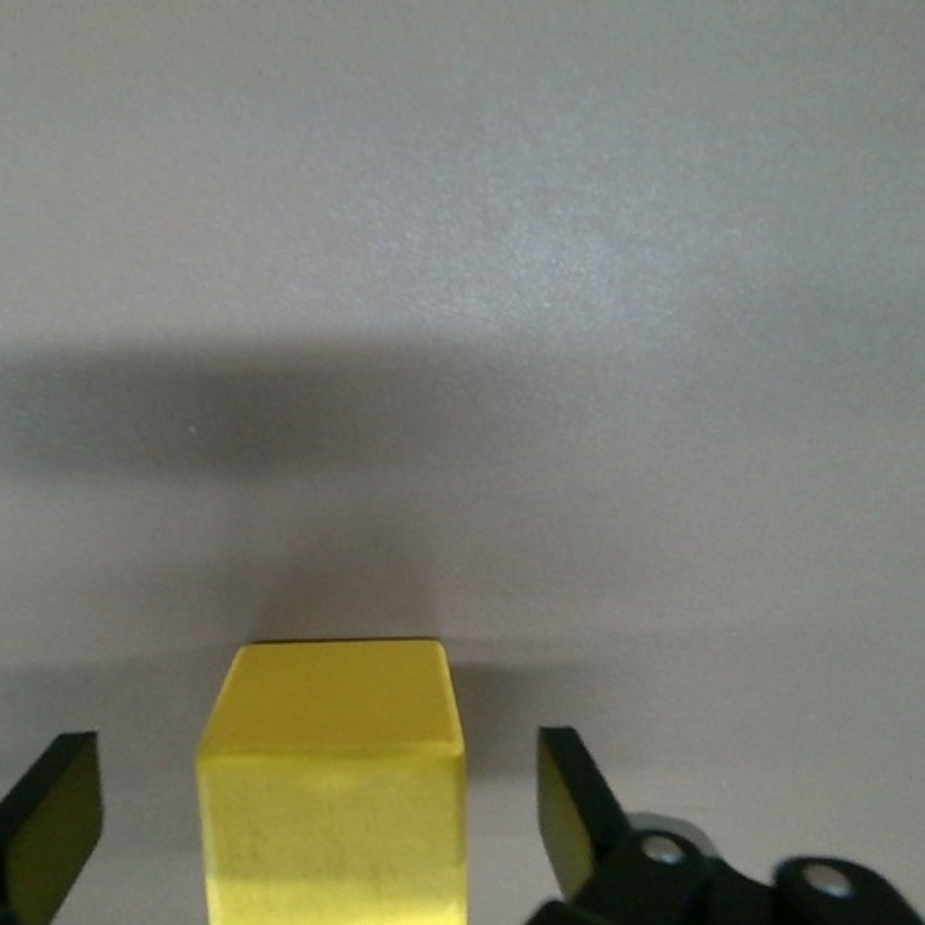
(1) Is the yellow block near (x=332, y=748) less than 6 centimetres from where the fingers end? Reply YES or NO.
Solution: YES
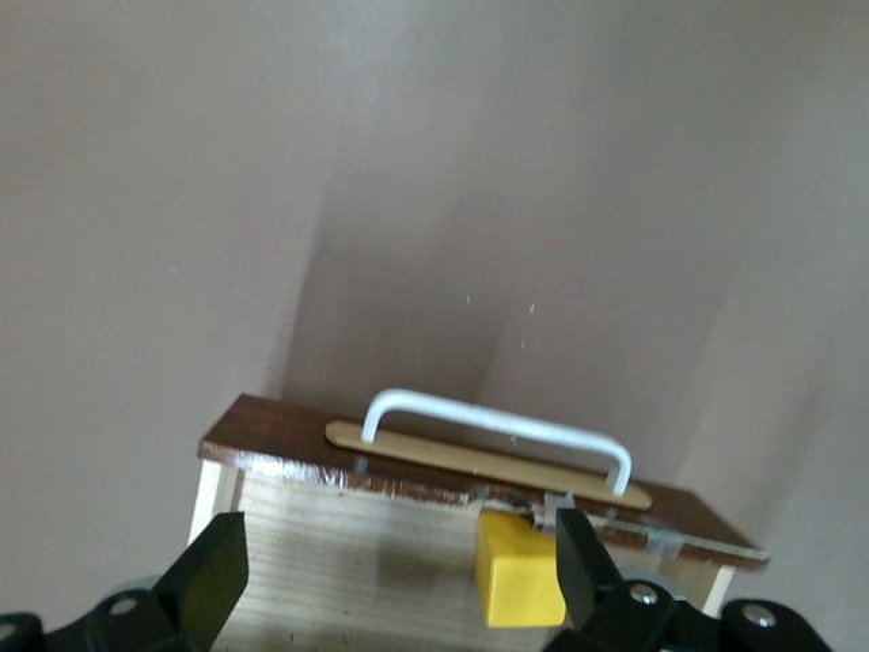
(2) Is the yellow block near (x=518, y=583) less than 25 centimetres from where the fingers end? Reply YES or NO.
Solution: YES
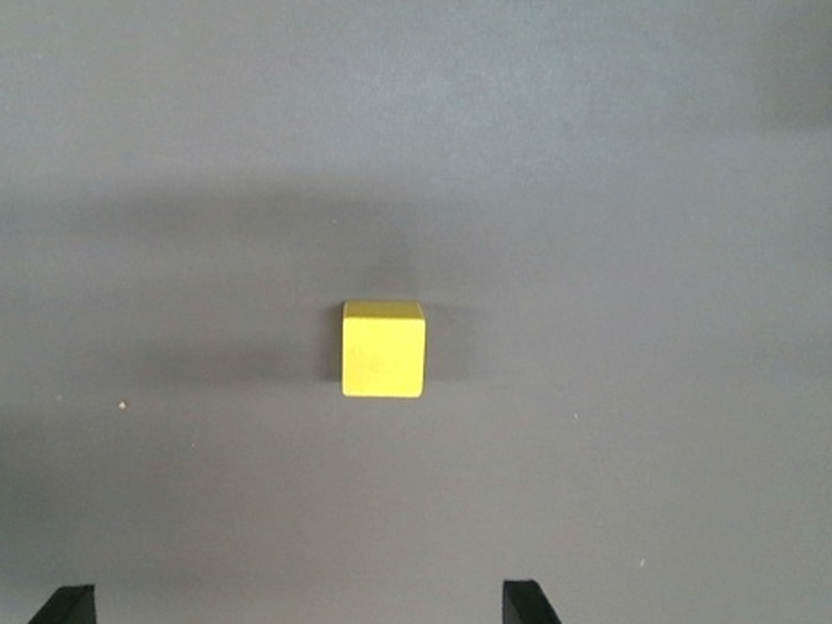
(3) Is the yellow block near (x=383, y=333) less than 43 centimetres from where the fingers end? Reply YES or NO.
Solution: YES
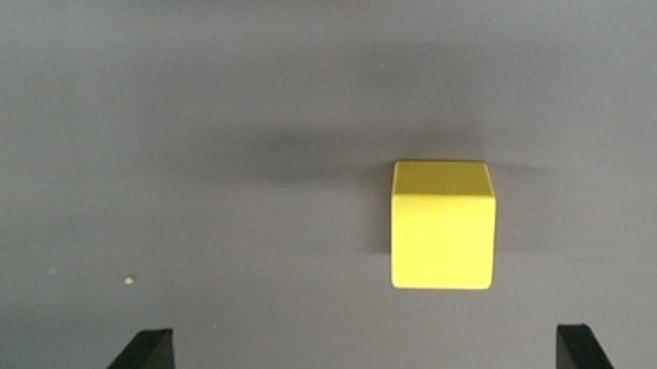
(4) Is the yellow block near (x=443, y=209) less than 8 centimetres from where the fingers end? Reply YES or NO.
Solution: NO
